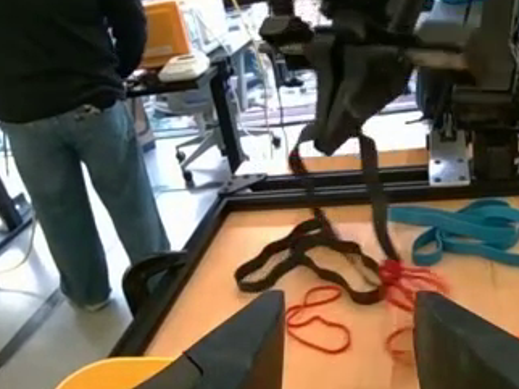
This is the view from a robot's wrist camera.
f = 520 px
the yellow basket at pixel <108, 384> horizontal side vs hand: Left.
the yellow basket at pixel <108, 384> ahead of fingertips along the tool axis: 21.9 cm.
